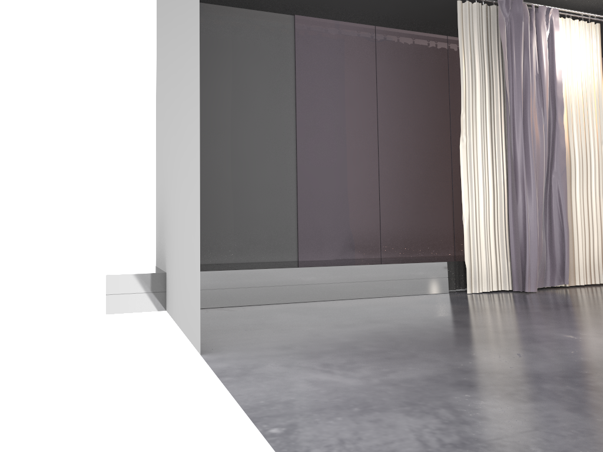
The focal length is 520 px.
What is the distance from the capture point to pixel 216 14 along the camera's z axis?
17.9 feet

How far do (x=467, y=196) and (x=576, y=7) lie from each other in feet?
8.52

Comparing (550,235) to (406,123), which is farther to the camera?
(406,123)

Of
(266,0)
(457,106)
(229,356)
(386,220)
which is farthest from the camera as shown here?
(457,106)

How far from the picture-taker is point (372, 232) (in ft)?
19.3

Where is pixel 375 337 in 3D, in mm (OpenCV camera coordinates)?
(419, 772, 2932)

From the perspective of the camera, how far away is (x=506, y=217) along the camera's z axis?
5.12 m

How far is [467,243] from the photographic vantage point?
4.94 m

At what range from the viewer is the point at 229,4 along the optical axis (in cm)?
546

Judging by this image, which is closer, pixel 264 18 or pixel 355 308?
pixel 355 308

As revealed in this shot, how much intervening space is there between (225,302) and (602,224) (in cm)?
408

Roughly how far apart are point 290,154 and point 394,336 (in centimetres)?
305

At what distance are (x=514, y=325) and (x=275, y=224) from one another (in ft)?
9.35

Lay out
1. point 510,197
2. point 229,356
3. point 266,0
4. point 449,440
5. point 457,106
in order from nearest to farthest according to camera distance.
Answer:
point 449,440 < point 229,356 < point 510,197 < point 266,0 < point 457,106

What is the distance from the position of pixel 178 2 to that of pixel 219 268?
2.17m

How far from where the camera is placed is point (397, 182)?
605 centimetres

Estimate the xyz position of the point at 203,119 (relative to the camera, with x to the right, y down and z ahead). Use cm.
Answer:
(-100, -82, 534)

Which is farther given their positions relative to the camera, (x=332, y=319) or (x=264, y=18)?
(x=264, y=18)

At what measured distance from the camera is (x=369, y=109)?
599 cm

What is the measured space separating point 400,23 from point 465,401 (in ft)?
16.6

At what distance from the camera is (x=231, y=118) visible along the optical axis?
17.8ft

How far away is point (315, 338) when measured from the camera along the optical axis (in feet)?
9.65

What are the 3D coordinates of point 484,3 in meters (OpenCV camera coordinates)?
(1.94, -2.09, 5.53)
